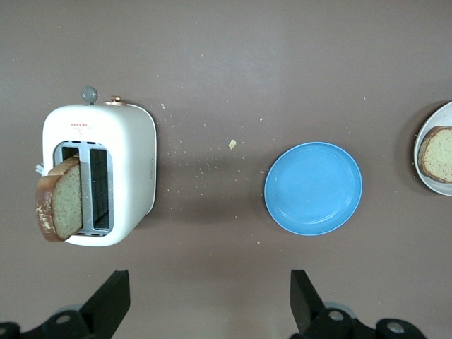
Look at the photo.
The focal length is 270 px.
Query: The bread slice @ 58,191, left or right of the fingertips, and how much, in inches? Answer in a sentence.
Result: The left/right gap between the gripper fingers and the bread slice @ 58,191 measures 8.5 in to the left.
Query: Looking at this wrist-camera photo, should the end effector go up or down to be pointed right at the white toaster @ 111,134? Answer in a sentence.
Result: Aiming the end effector at the white toaster @ 111,134 requires, in the camera image, a move up.
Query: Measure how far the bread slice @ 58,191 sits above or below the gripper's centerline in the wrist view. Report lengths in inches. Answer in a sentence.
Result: In the end effector frame, the vertical misalignment between the approach axis and the bread slice @ 58,191 is 0.8 in up.
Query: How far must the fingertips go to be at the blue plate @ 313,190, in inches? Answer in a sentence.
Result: The gap between the jaw tips and the blue plate @ 313,190 is about 17.6 in.
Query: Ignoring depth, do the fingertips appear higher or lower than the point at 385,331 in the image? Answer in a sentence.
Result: In the image, the fingertips appear higher than the point at 385,331.
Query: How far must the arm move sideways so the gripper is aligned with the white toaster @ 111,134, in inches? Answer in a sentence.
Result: Taken left-right from the claw, the white toaster @ 111,134 is located 6.2 in to the left.
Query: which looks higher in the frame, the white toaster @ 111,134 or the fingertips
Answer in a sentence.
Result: The white toaster @ 111,134 is higher in the frame.
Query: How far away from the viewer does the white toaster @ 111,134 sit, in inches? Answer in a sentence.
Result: The camera depth at the white toaster @ 111,134 is 15.5 in.
